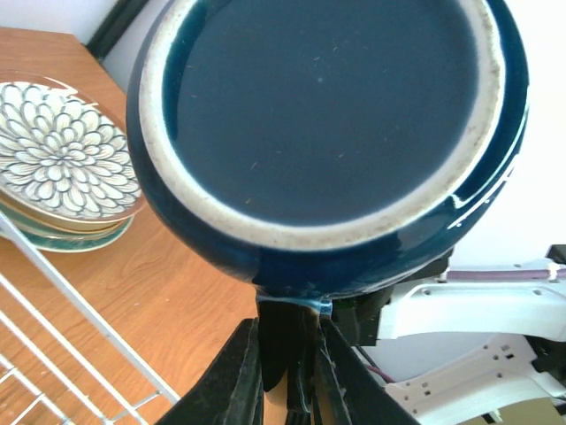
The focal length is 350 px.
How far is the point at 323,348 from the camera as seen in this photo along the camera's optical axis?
74 millimetres

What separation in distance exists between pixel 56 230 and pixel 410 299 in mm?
354

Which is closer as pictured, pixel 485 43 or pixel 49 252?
pixel 485 43

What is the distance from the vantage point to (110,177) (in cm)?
44.3

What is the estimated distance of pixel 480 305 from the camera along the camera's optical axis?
0.989 feet

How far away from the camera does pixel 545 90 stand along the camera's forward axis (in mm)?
530

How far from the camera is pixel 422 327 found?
315 mm

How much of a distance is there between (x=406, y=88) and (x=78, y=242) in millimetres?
405

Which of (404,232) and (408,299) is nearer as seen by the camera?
(404,232)

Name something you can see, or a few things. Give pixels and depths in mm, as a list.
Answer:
- petal-patterned plate (62, 159): 399 mm
- teal plate (74, 237): 371 mm

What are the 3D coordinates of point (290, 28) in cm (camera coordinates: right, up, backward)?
(0.2, 4.3, -7.9)

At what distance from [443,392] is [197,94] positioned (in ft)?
1.498

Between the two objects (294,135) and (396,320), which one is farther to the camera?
(396,320)

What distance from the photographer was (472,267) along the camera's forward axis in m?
0.337

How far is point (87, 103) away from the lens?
0.452 meters

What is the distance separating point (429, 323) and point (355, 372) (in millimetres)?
288

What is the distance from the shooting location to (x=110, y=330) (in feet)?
0.844

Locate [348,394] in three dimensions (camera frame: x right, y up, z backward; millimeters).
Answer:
(11, -30, -56)
